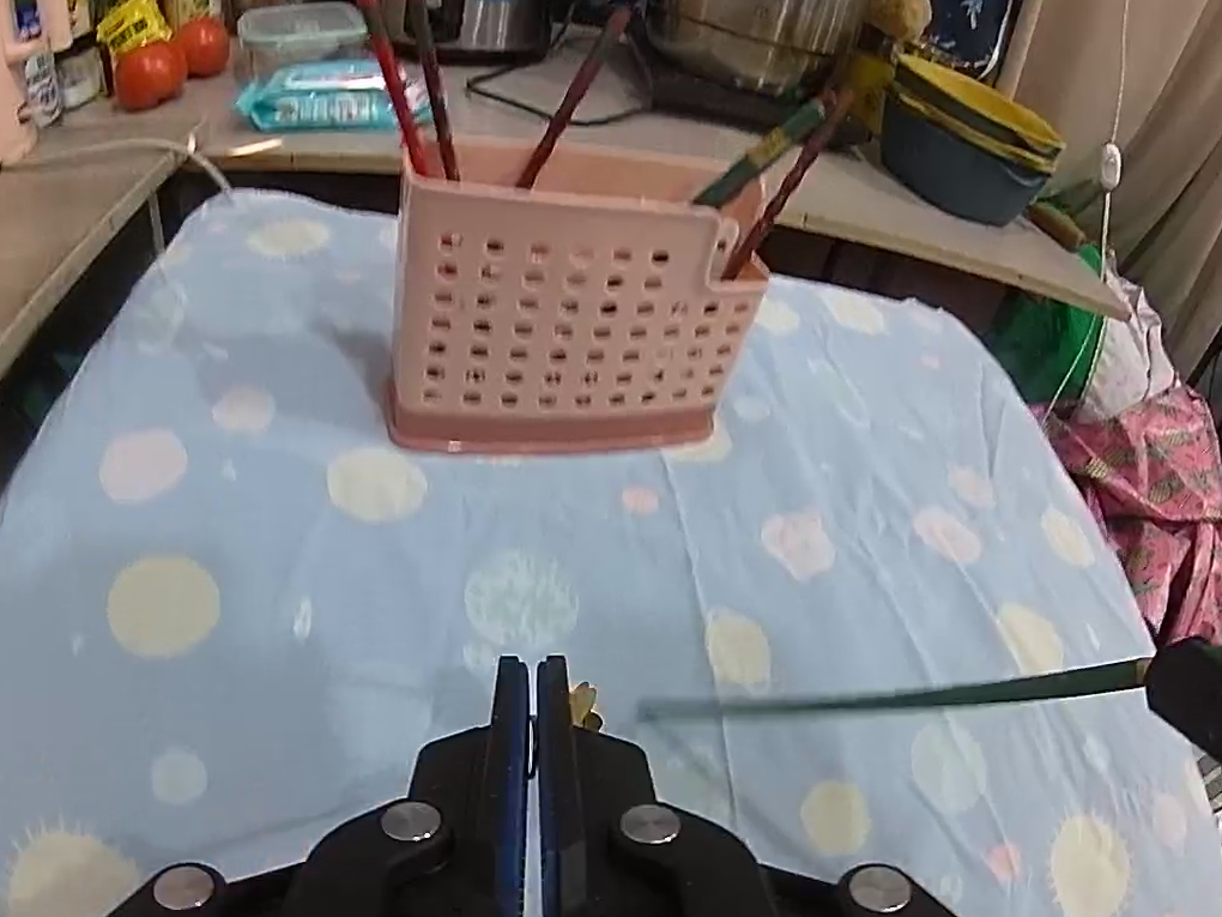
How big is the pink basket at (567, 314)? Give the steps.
True span ≈ 15.7 cm
Edge pixels: (573, 450), (588, 148)
Span in pixels = √((588 − 573)² + (450 − 148)²) = 302 px
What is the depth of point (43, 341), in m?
0.383
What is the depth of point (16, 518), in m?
0.302
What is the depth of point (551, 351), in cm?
34.5
